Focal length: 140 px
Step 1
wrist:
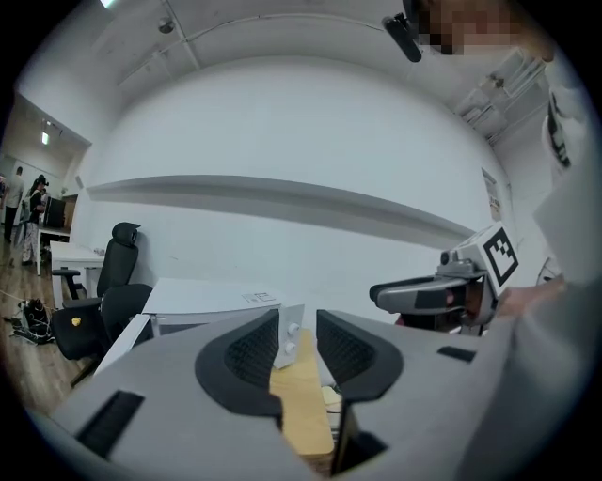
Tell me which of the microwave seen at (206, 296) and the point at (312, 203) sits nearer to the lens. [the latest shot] the microwave seen at (206, 296)
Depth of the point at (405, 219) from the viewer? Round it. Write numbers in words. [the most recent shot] eighty centimetres
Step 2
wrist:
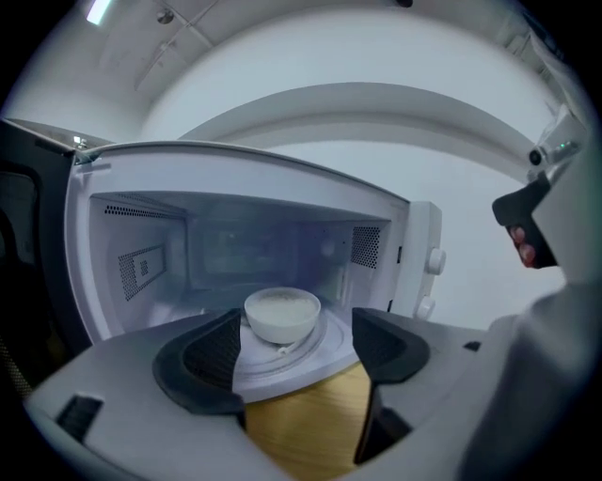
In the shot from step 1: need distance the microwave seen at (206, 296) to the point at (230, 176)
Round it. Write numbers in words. fifty-eight centimetres
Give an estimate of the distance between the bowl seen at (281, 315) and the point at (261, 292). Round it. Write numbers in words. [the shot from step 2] five centimetres
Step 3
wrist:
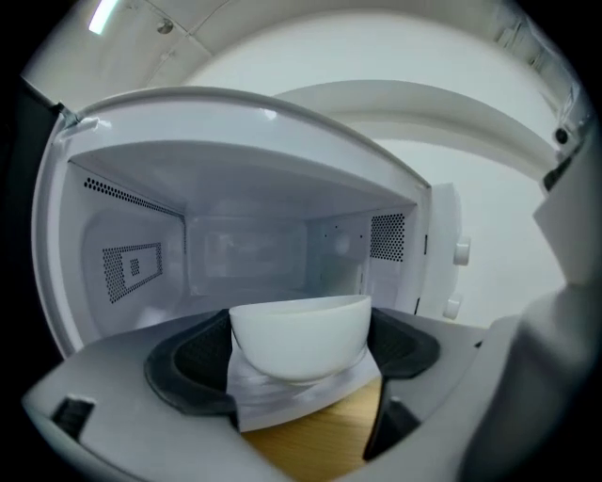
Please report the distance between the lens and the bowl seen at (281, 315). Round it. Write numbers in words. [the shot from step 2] seventeen centimetres
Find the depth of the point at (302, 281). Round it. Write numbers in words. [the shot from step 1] seventy-seven centimetres
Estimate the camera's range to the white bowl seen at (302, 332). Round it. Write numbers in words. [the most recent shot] five centimetres
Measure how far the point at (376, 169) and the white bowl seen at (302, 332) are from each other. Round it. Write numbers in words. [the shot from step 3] eleven centimetres
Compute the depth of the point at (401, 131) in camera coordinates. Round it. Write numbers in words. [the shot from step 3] forty-two centimetres
